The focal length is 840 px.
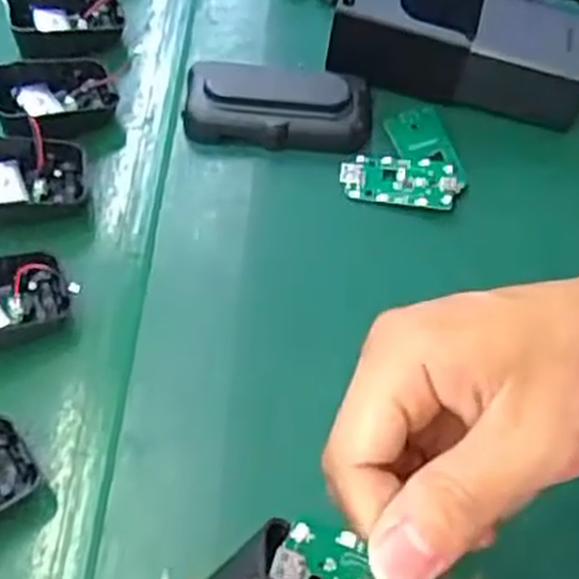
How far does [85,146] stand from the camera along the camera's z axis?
1.590 feet

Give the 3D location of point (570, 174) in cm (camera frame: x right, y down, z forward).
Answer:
(16.4, -6.7, 47.6)

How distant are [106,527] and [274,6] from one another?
0.337m

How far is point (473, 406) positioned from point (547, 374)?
0.078ft

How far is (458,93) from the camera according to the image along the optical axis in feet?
1.632

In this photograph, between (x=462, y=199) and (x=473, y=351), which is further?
(x=462, y=199)

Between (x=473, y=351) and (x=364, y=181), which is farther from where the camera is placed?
(x=364, y=181)

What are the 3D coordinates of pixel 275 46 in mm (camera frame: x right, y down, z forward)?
(-9, -157, 530)

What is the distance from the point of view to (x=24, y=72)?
48.3 cm

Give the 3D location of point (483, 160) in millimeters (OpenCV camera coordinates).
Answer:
(113, -75, 477)

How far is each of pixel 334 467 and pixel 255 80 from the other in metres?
0.286

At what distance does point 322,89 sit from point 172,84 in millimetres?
100

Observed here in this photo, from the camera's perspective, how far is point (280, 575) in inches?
9.18

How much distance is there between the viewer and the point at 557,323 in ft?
0.828

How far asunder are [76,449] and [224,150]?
17.9 centimetres

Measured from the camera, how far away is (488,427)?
0.807 ft

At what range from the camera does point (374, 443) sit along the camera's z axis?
0.248 metres

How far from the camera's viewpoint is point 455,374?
24.7 centimetres

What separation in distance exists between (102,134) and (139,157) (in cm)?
2.7

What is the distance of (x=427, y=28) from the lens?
0.461 meters

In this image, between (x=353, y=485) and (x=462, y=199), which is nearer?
(x=353, y=485)
